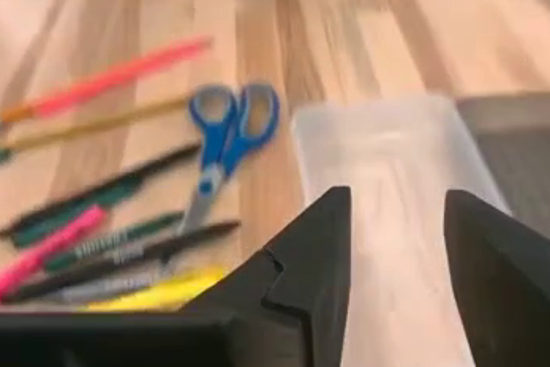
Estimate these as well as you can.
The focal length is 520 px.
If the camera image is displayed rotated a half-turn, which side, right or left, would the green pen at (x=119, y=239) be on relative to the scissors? right
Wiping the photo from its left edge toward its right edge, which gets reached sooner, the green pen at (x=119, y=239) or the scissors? the green pen
